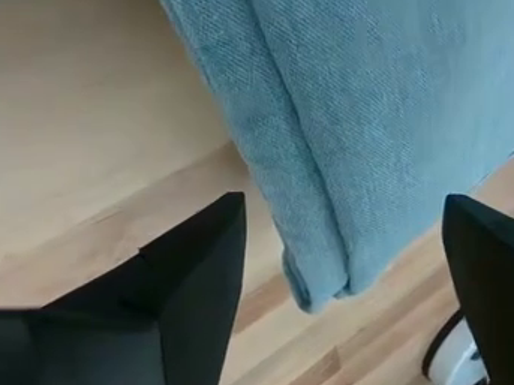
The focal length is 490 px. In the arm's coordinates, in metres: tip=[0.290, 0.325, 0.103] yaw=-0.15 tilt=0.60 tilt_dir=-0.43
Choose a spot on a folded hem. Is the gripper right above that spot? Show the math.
Folded hem: at (318, 280)
Where the gripper would land: (272, 149)
Gap right in the picture ≈ 0.013 m
Gap up in the picture ≈ -0.054 m
Picture right, in the arm's axes = (cos(yaw), sin(yaw)) = (cos(-0.15), sin(-0.15)) = (0.989, -0.149)
Picture up, in the arm's axes = (-sin(yaw), cos(yaw)) = (0.149, 0.989)
Move = gap right × picture right + gap up × picture up = 0.013 × (0.989, -0.149) + (-0.054) × (0.149, 0.989) = (0.005, -0.055) m
Goal = tip + move = (0.290, 0.325) + (0.005, -0.055) = (0.295, 0.270) m
Distance to move = √(0.005² + (-0.055)²) = 0.055 m
Lined up (within 0.02 m)? 0.055 ≥ 0.02, so no
